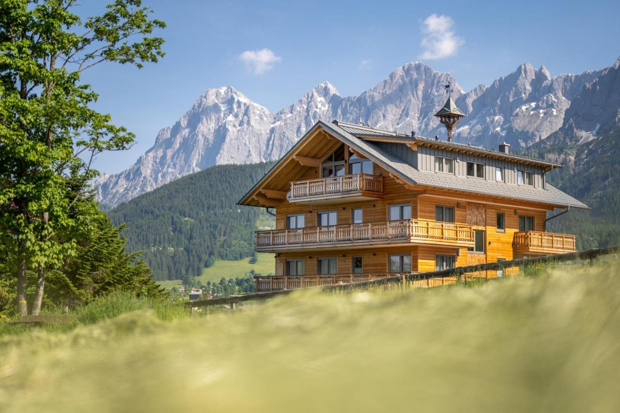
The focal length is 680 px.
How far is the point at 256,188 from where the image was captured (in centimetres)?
4356

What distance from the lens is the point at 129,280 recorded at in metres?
46.8

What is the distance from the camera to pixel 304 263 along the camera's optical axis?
43.5 metres

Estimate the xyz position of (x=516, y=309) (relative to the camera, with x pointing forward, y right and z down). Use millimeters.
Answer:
(8211, 2486, 1244)

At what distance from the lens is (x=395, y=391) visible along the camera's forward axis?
611 cm

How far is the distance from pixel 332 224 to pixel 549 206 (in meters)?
14.9

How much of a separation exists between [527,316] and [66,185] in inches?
1309

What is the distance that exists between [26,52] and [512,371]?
23563 millimetres

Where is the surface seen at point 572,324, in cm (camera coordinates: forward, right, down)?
(693, 268, 120)

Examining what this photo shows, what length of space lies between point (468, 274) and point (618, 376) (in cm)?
2143

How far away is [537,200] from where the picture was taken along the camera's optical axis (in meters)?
42.7

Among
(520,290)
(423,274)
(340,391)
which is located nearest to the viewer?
(340,391)

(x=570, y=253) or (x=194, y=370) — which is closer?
(x=194, y=370)

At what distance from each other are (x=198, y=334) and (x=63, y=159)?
57.2 feet

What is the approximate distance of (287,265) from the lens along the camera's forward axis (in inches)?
1764

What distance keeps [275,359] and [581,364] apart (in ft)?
10.6

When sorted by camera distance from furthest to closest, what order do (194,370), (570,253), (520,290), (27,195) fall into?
(27,195)
(570,253)
(520,290)
(194,370)

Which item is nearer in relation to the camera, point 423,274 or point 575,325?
point 575,325

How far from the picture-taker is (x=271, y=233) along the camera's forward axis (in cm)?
4250

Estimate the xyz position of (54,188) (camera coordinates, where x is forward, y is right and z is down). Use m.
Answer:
(24.11, -9.05, -0.63)

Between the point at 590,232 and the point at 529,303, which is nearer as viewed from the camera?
the point at 529,303

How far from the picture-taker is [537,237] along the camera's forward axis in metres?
41.8

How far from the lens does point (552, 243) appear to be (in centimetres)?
4259
